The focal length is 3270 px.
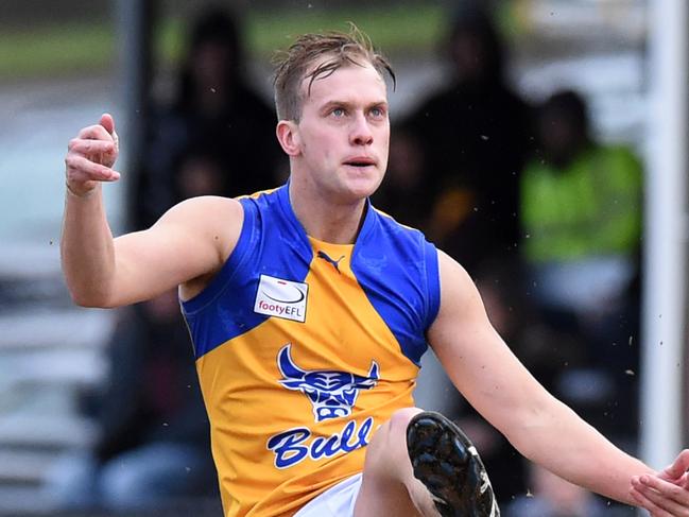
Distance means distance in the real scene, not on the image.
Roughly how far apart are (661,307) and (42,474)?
451cm

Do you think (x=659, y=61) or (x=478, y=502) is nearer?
(x=478, y=502)

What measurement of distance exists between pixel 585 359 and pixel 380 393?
7.41 metres

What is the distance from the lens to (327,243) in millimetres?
9594

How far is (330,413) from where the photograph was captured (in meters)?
9.41

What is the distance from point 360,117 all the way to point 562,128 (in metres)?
7.81

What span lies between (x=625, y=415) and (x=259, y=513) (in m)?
8.05

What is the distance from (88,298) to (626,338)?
29.2ft

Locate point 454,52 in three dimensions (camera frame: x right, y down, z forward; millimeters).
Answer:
(566, -1057, 16766)

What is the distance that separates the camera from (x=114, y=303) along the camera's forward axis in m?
8.66

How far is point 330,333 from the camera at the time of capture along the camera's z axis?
942cm

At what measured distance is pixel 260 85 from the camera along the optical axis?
18422 mm

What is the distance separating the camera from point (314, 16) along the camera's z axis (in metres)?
19.4

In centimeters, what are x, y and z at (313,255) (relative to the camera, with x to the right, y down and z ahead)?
(-9, -1, 952)

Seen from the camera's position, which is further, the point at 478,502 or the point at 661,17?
the point at 661,17

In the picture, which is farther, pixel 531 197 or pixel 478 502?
pixel 531 197

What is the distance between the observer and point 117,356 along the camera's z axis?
18.1 m

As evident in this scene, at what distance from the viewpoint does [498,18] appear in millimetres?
17797

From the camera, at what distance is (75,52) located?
71.4 feet

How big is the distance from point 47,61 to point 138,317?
5.68 metres

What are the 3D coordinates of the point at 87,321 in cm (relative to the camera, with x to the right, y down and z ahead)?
(-164, 40, 2091)
